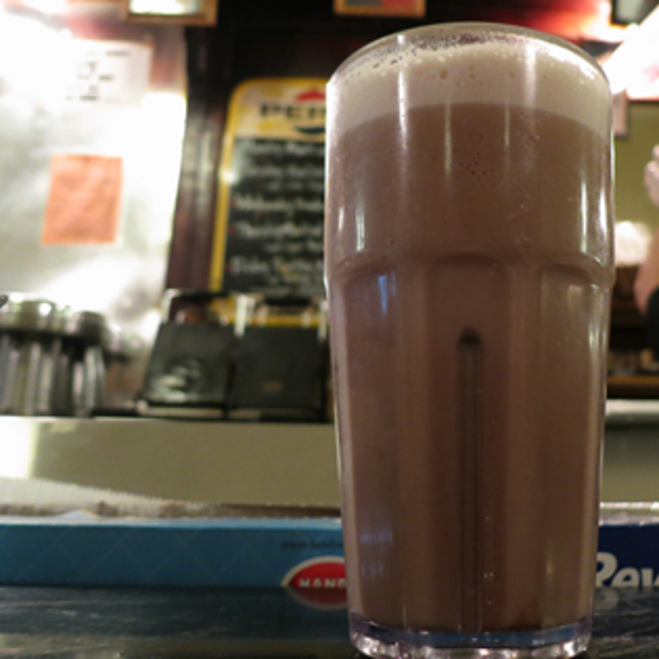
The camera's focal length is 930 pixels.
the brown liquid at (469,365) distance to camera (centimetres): 24.8
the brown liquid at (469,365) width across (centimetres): 7.2
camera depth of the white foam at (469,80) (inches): 10.0
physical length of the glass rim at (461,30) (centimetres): 7.2
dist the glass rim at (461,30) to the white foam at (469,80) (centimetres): 1.7
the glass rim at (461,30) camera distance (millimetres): 261
